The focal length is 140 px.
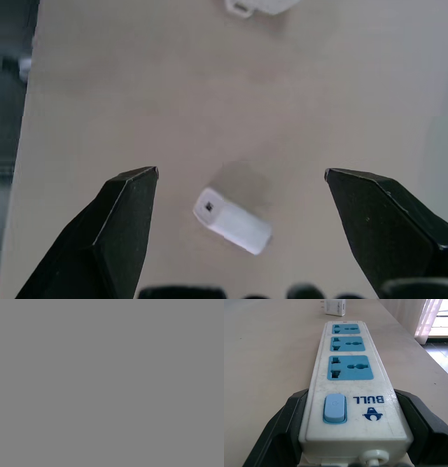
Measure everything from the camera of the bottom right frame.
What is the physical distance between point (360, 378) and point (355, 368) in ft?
0.041

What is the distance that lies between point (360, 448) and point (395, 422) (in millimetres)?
22

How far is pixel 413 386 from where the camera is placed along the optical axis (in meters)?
0.138

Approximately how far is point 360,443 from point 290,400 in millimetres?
43

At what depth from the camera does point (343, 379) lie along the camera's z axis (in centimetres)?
9.6

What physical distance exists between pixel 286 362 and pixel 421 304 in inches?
49.49

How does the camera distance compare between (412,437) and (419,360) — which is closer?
(412,437)

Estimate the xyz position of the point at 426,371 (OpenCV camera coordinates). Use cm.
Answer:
(10.2, -1.3, 15.5)

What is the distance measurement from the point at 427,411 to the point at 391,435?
2.1 centimetres

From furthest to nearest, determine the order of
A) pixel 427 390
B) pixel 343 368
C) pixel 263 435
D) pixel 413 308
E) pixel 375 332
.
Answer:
pixel 413 308, pixel 375 332, pixel 427 390, pixel 343 368, pixel 263 435

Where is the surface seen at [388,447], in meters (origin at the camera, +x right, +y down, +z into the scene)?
(0.026, 0.032, 0.067)

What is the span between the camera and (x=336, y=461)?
0.250 ft

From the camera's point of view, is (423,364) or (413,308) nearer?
(423,364)

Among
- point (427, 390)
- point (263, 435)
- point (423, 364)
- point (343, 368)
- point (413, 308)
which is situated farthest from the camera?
point (413, 308)

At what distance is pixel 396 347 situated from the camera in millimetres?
198

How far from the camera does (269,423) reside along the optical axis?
0.206 feet

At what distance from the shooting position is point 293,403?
75 mm

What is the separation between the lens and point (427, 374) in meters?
0.151

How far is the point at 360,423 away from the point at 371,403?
1.5 centimetres

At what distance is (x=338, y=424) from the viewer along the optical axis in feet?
0.228

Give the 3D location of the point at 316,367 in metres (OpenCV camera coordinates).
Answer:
(-0.016, -0.013, 0.112)

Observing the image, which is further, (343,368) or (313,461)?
(343,368)

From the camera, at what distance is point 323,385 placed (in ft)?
0.302
